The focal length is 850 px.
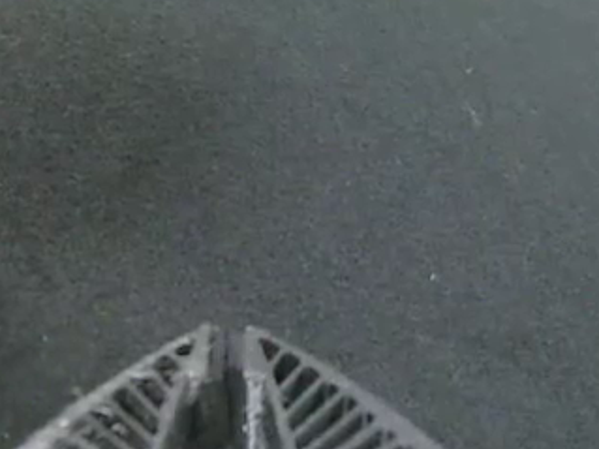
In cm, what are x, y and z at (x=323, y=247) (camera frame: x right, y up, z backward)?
(0.8, -0.7, -26.6)

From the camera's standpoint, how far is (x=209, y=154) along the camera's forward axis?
278mm

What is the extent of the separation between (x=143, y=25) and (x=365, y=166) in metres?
0.097

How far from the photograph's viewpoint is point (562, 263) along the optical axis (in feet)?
0.948

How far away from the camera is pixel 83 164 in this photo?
26.1 cm

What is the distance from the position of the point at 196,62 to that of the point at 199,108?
24 mm

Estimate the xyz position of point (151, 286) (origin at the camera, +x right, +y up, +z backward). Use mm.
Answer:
(-42, -18, -240)

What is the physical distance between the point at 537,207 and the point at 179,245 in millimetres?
131

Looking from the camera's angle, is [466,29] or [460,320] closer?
[460,320]

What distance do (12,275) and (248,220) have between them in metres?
0.072

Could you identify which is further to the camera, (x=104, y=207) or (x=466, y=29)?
(x=466, y=29)

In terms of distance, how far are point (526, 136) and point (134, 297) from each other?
0.560 feet

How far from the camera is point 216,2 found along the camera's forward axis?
13.01 inches

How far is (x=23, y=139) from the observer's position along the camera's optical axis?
0.856 ft

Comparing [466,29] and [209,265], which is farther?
[466,29]

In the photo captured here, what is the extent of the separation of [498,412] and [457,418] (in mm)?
14

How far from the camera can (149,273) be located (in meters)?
0.243

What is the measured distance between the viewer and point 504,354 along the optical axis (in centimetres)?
25.8

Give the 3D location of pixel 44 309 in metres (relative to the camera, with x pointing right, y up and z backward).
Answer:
(-0.069, -0.023, -0.228)

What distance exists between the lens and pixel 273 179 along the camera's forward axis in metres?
0.278

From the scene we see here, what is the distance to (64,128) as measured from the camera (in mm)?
269
